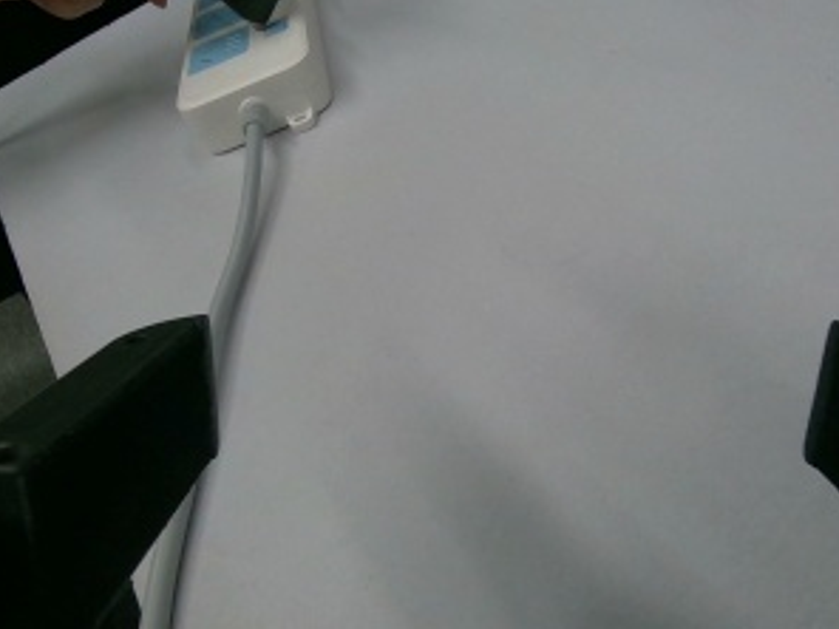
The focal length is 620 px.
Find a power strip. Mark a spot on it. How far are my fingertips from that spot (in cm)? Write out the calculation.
Where the fingertips would meet: pixel (495, 324), depth: about 11.2 cm
Power strip: pixel (250, 63), depth: about 29.3 cm
Forward = object depth - fingertip depth = 29.3 - 11.2 = 18.1 cm
Right of the fingertips: about -10.2 cm
Down from the fingertips: about -11.4 cm
Distance = sqrt(forward^2 + right^2 + down^2) = sqrt(18.1^2 + (-10.2)^2 + (-11.4)^2) = 23.7 cm
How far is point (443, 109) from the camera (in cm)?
26.9
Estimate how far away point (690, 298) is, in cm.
17.3
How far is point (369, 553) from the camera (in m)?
0.158
